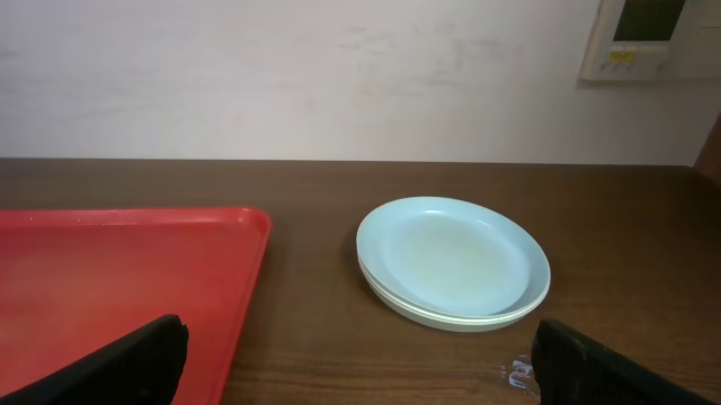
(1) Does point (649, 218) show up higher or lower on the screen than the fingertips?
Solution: Higher
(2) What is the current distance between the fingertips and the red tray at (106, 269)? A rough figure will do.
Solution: About 0.38 m
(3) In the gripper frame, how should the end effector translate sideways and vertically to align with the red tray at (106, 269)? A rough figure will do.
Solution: 0.26 m left, 0.15 m down
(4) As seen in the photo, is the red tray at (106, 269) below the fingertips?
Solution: No
